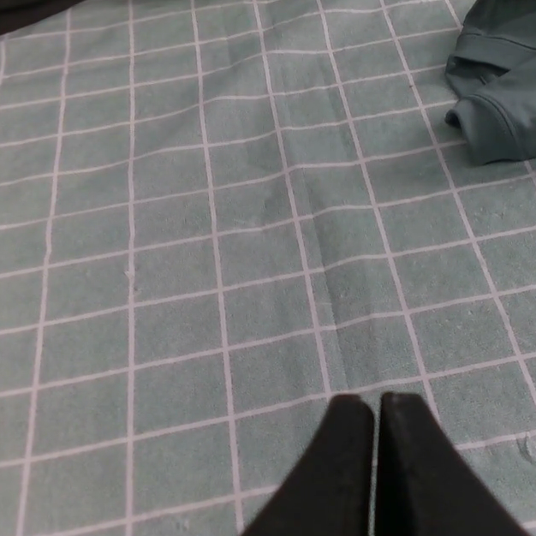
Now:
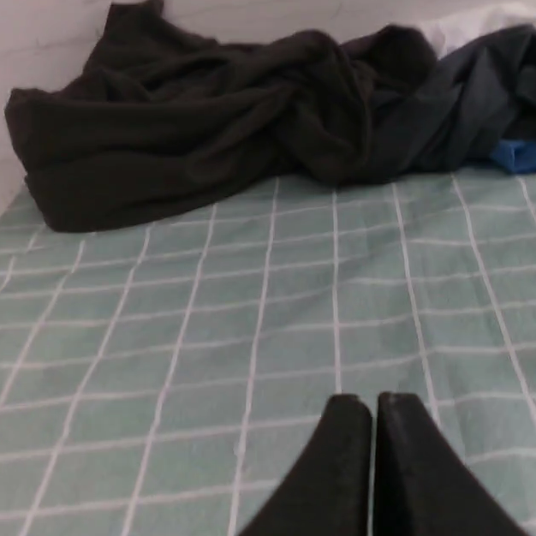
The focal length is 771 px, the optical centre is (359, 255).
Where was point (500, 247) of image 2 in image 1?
[354, 55]
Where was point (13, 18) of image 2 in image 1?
out of view
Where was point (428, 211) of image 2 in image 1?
[287, 16]
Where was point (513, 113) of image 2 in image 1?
out of view
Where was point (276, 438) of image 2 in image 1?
[160, 259]
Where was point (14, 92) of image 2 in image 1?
out of view
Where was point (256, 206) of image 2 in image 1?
[112, 12]
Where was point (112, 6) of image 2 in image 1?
out of view
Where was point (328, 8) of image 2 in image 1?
out of view
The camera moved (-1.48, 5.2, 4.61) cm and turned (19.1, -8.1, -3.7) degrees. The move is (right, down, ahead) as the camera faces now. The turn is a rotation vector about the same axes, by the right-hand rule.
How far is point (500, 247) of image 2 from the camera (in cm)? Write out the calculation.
In image 1: (354, 55)
Lens distortion: small
Corrected for the turn = (354, 55) rotated by (-19.1, 8.1, 3.7) degrees = (468, 320)
Shift in y = 320 − 247 = 73 px
Pixels from centre = 320 − 255 = 65 px
Depth = (focal length × move down − pixels from centre × move ahead) ÷ shift = (771 × 5.2 − 65 × 4.61) ÷ 73 = (4009.2 − 299.65) ÷ 73 = 3709.55 ÷ 73 = 50.8 cm
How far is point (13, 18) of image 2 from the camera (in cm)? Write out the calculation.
In image 1: out of view, so can't triangulate
Estimated depth ≈ 73.2 cm
